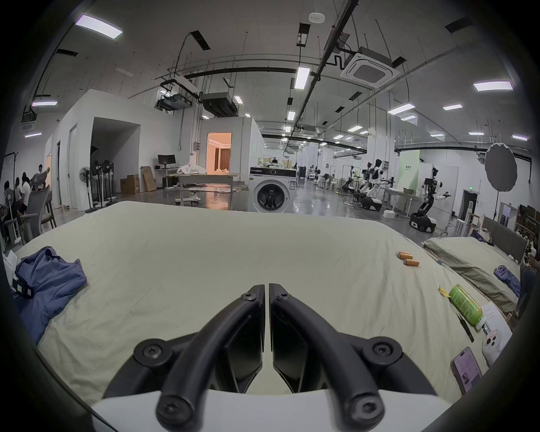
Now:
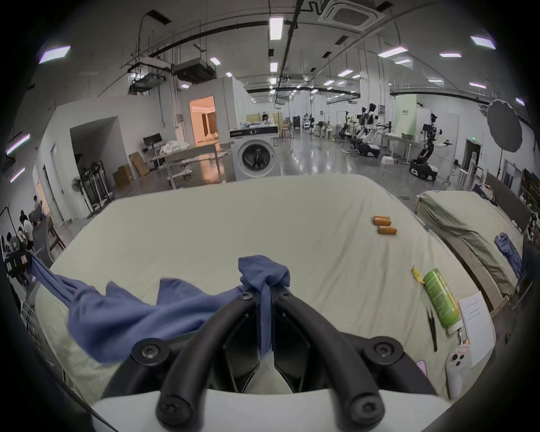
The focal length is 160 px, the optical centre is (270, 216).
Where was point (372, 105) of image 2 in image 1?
[378, 161]
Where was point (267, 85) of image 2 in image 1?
[281, 132]
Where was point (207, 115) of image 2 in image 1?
[220, 150]
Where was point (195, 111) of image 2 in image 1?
[210, 143]
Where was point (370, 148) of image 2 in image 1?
[373, 202]
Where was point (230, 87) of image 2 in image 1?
[249, 127]
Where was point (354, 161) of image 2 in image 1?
[356, 213]
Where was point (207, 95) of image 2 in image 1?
[226, 131]
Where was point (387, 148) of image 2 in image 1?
[388, 203]
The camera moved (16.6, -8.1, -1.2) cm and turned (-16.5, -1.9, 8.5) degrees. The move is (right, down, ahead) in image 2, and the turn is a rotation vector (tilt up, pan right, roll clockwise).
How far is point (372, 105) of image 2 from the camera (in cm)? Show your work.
In image 1: (378, 161)
Lens distortion: too large to triangulate
Depth ≈ 311.7 cm
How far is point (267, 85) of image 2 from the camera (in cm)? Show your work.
In image 1: (281, 132)
Lens distortion: too large to triangulate
Depth ≈ 613.2 cm
